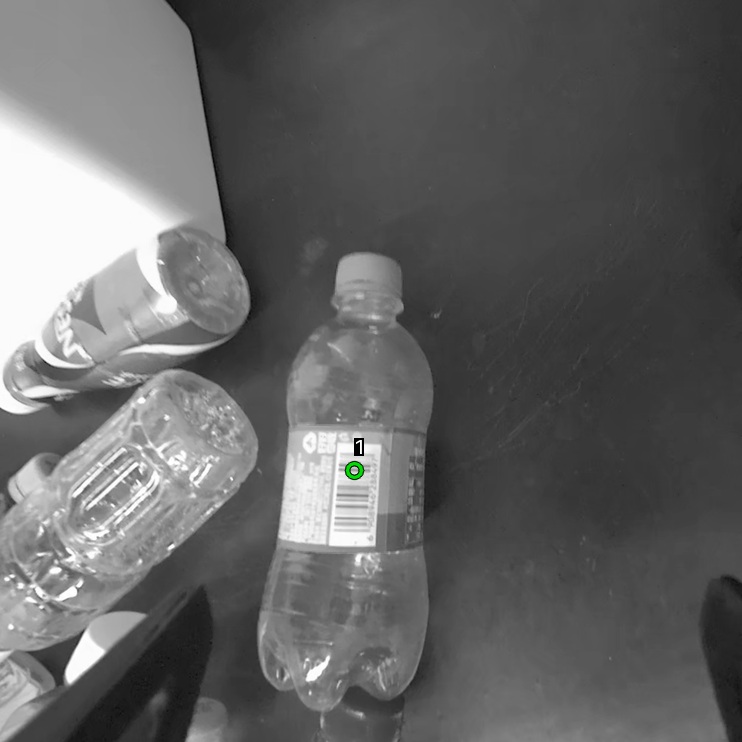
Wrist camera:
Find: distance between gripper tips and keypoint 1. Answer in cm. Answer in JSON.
{"result_cm": 9.4}
